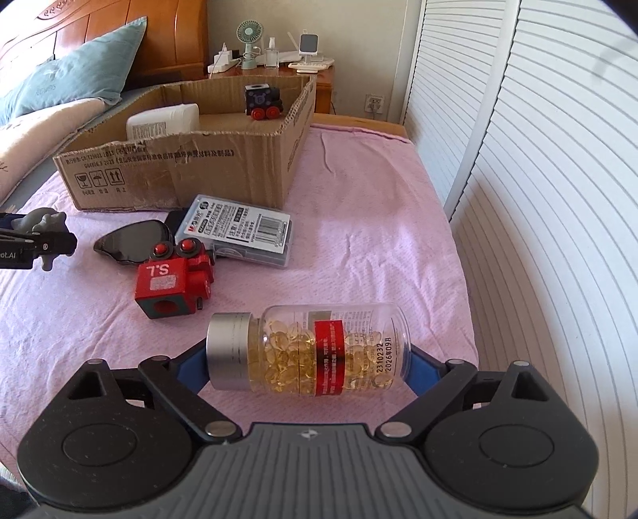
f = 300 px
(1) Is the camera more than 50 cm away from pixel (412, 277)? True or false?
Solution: False.
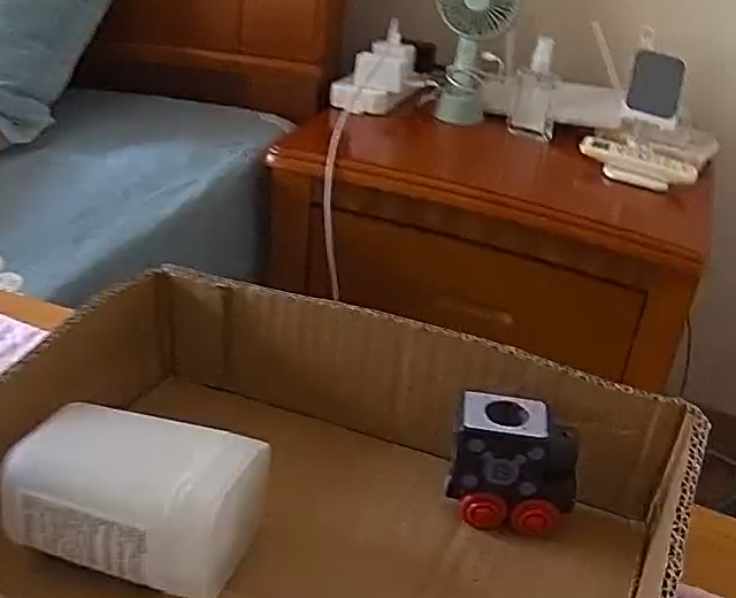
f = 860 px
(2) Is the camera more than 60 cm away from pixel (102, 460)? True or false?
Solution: False.
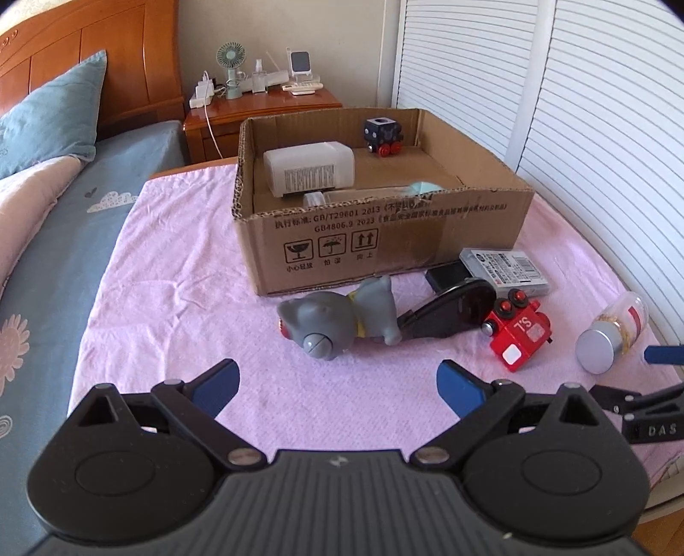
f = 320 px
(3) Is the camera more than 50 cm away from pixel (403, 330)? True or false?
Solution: False.
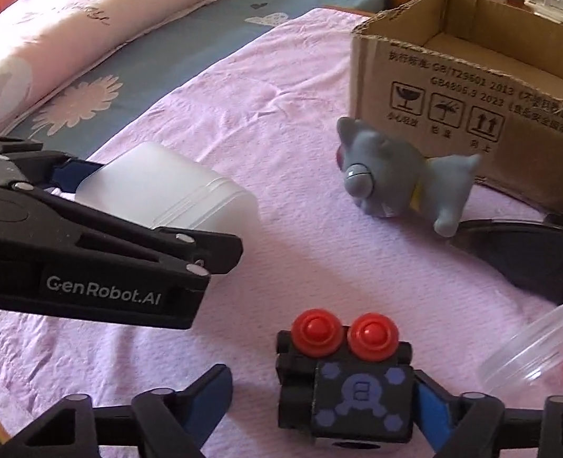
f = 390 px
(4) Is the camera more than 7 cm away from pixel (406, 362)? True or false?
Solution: True.
